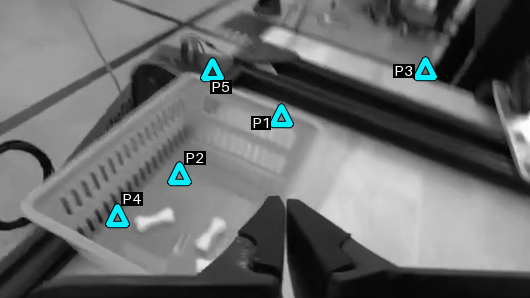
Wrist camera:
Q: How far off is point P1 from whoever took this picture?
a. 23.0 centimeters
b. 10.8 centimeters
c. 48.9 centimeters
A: a
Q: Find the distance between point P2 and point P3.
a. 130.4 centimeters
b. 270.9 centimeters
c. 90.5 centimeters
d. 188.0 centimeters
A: b
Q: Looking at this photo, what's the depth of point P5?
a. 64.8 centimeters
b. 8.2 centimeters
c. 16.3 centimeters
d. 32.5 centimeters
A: d
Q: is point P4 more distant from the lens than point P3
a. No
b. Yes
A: a
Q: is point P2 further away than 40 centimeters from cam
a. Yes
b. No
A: b
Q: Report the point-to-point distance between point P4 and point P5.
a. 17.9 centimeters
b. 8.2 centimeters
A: a
